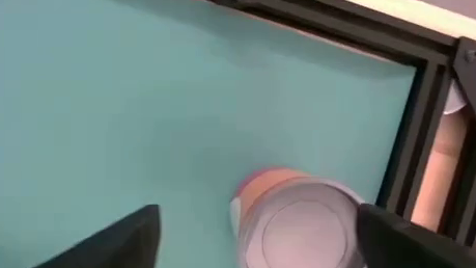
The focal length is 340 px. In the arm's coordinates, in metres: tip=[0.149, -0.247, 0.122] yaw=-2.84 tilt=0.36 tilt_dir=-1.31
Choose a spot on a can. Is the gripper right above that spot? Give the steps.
Can: pixel (292, 208)
Going straight down, the gripper lands at: (256, 206)
Offset right in the picture ~ 0.017 m
Offset up in the picture ~ -0.001 m
Picture right, in the arm's axes = (cos(yaw), sin(yaw)) = (cos(-2.84), sin(-2.84)) = (-0.955, -0.297)
Picture up, in the arm's axes = (-sin(yaw), cos(yaw)) = (0.297, -0.955)
Move = offset right * picture right + offset up * picture up = 0.017 * (-0.955, -0.297) + (-0.001) * (0.297, -0.955) = (-0.017, -0.004) m
Goal = tip + move = (0.149, -0.247) + (-0.017, -0.004) = (0.132, -0.251) m
Length of the move = sqrt((-0.017)**2 + (-0.004)**2) = 0.017 m
Lined up (within 0.02 m)? 0.017 < 0.02, so yes
